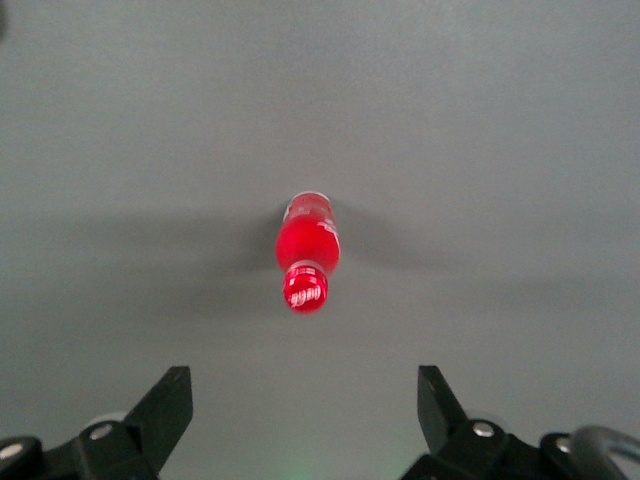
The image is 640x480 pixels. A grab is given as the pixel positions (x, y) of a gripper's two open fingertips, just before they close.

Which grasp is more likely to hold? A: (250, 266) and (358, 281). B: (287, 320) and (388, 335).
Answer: A

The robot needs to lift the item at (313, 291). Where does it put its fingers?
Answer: [[267, 272], [342, 276]]

